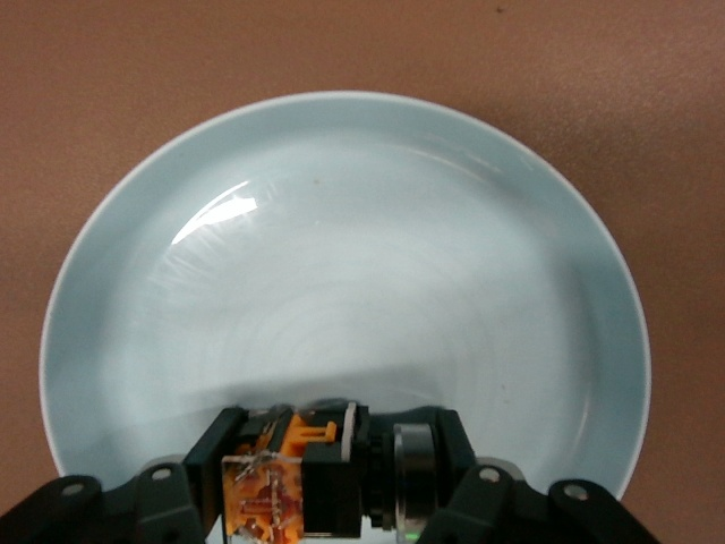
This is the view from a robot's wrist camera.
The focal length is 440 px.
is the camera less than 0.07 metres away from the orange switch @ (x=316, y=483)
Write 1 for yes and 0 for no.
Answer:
0
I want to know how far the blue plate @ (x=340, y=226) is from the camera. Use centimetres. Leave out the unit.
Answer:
14
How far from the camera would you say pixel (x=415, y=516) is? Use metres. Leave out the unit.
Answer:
0.12
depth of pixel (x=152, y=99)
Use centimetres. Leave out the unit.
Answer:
14
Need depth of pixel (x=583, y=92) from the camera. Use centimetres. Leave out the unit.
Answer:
14
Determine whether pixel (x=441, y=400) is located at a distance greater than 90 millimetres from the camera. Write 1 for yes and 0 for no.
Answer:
1
